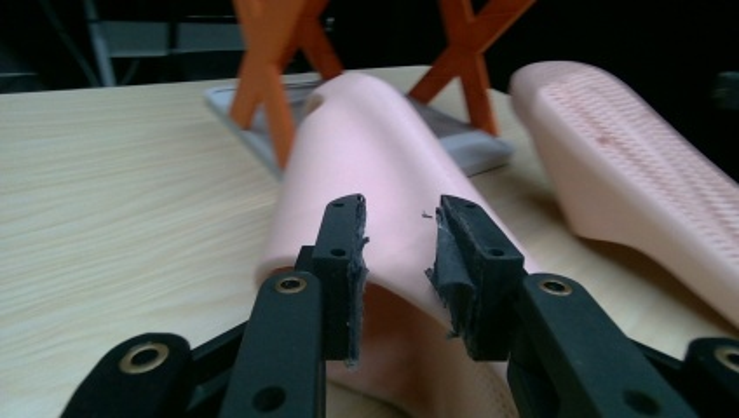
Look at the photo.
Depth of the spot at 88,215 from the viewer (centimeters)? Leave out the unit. 24.0
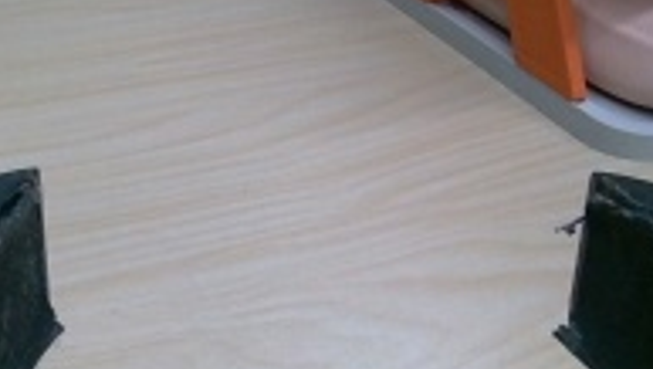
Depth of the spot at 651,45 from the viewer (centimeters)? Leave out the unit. 30.0
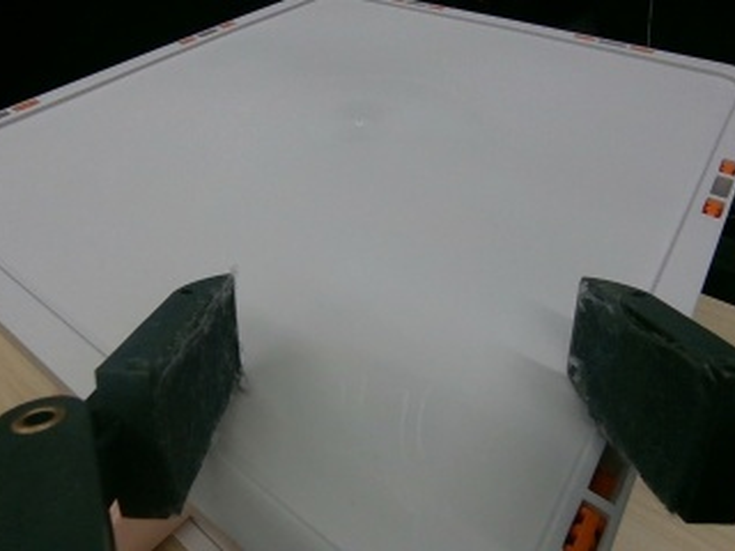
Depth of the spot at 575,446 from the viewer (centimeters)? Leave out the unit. 9.0
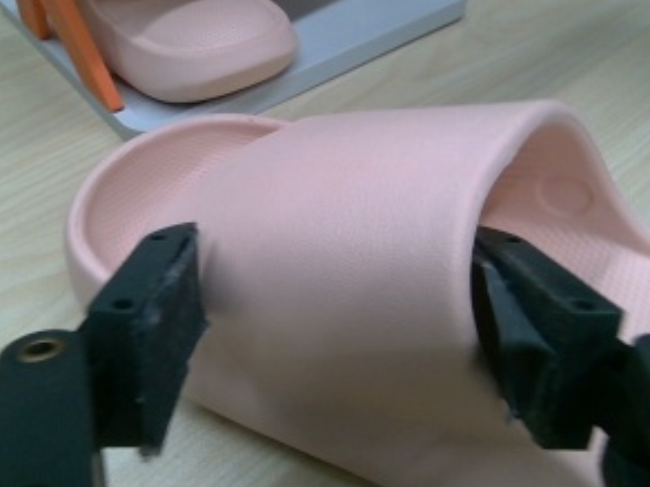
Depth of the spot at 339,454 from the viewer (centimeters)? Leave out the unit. 10.6
